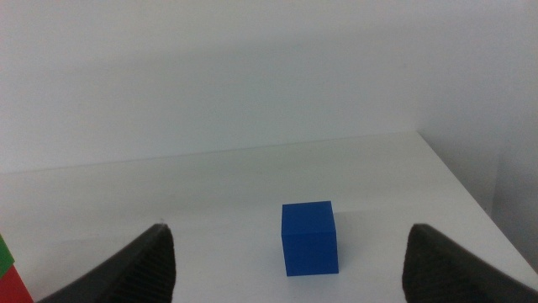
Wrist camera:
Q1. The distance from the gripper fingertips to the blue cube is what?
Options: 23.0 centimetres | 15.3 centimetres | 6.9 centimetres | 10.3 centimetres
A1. 23.0 centimetres

